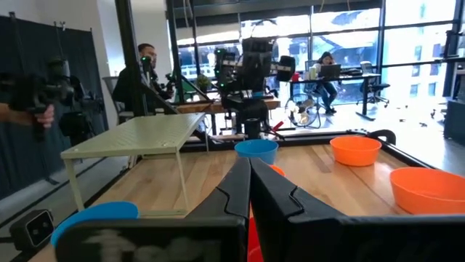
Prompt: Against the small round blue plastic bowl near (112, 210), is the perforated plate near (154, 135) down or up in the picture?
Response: Up

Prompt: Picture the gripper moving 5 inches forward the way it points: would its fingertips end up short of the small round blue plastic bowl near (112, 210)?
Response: Yes

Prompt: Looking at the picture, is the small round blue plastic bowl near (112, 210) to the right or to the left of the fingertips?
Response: Left

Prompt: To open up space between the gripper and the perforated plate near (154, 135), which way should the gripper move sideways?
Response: Right

